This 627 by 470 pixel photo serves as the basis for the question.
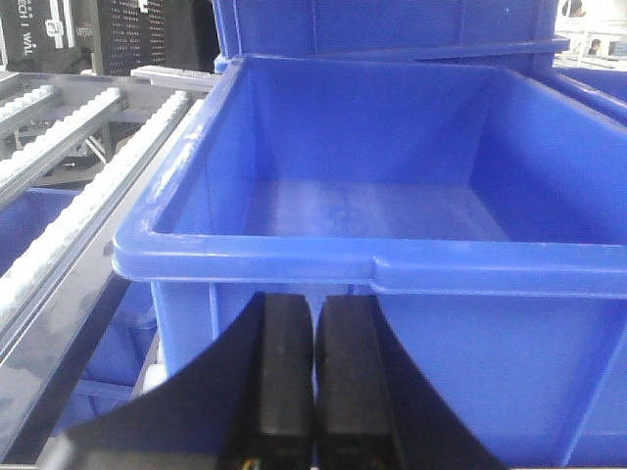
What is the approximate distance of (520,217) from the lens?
53.4 cm

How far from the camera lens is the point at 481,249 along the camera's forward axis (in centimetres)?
22.8

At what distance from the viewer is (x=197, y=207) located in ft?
1.04

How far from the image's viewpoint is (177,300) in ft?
0.78

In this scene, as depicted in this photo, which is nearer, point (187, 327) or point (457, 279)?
point (457, 279)

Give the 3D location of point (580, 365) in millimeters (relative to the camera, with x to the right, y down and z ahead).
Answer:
(147, 81, 257)

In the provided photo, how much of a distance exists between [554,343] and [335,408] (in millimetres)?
215

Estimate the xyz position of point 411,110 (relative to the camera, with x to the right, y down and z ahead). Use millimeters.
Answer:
(144, -134, 636)

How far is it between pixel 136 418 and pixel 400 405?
0.04 meters

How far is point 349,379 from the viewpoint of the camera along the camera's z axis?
8.4cm

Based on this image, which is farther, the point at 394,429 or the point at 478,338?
the point at 478,338

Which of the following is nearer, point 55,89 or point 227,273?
point 227,273

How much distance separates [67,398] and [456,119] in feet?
1.76

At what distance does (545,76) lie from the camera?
58.8 centimetres

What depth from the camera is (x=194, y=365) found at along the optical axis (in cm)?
8.6

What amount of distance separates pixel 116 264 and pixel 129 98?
3.165ft

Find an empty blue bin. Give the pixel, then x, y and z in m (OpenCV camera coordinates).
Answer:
(392,263), at (0.040, 0.023, 0.216)

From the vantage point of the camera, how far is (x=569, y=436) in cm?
28.0
